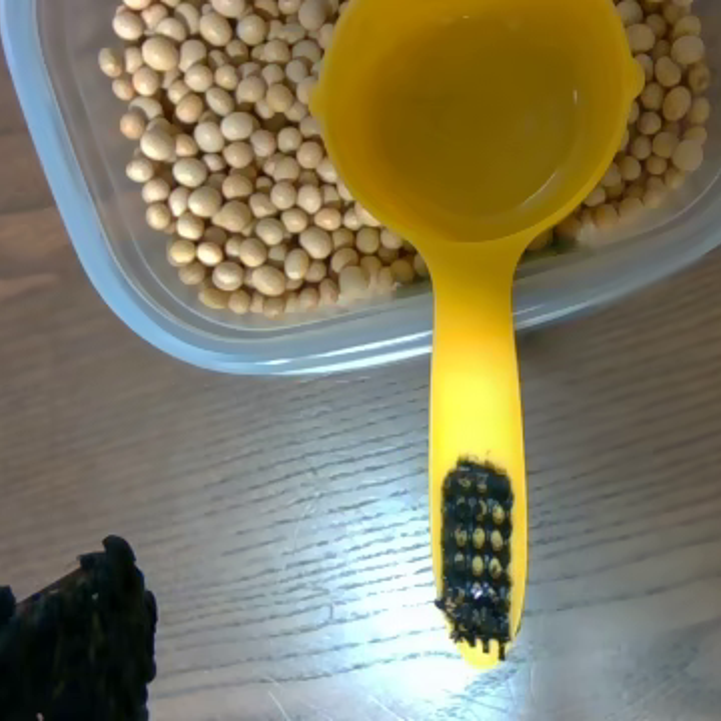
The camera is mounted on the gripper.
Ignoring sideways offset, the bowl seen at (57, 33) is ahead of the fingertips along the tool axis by 3.2 in.
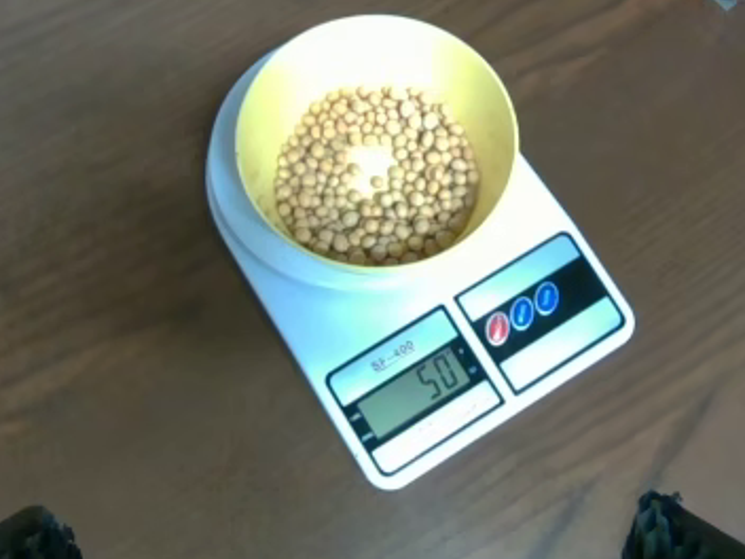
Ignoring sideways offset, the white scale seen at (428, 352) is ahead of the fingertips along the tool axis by 8.4 in.
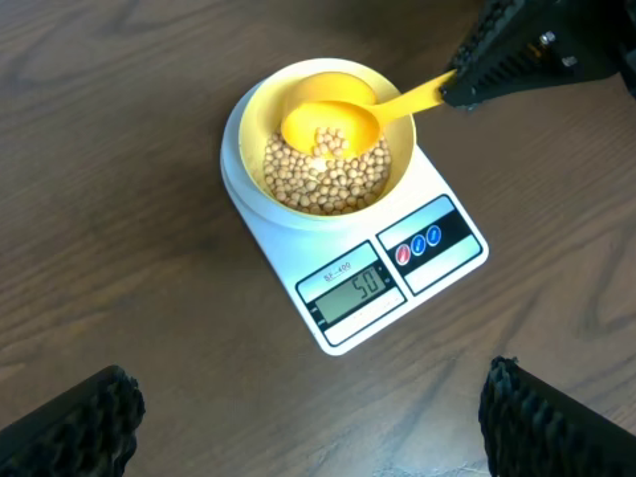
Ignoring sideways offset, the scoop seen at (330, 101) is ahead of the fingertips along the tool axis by 7.9 in.
